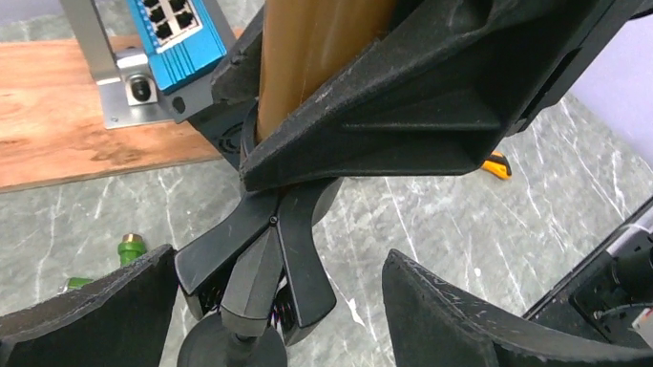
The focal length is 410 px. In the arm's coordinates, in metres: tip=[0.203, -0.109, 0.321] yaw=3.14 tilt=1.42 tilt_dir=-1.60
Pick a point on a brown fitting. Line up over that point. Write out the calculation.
Brown fitting: pixel (326, 12)
Spot straight below the gripper: (280, 255)
Gap right in the image ≈ -0.001 m
Gap up in the image ≈ 0.031 m
Image right, in the arm's axes = (cos(yaw), sin(yaw)) = (cos(3.14), sin(3.14)) = (-1.000, 0.002)
Image up, in the arm's axes = (-sin(yaw), cos(yaw)) = (-0.002, -1.000)
Move = gap right * image right + gap up * image up = -0.001 * (-1.000, 0.002) + 0.031 * (-0.002, -1.000) = (0.001, -0.031) m
Goal = tip + move = (0.203, -0.109) + (0.001, -0.031) = (0.204, -0.140) m
Distance to move = sqrt(0.001^2 + (-0.031)^2) = 0.031 m
Lined up before the move (within 0.02 m)? 0.031 >= 0.02, so no
